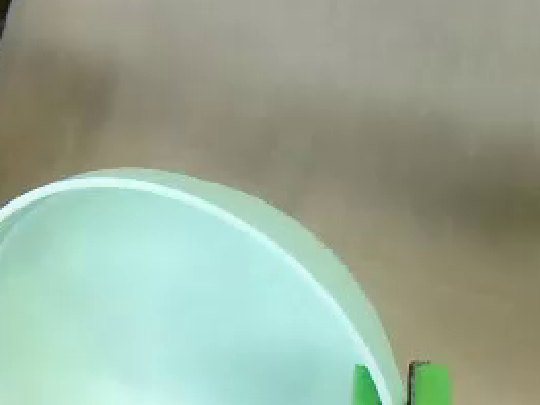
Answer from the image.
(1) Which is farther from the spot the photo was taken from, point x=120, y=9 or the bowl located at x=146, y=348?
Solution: Point x=120, y=9 is further.
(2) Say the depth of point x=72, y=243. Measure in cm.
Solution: The depth is 16.9 cm.
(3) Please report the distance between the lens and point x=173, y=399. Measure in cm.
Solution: 18.5 cm or so.
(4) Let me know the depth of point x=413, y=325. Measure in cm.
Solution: Approximately 39.2 cm.
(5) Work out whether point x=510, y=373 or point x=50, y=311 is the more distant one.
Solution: Point x=510, y=373 is more distant.
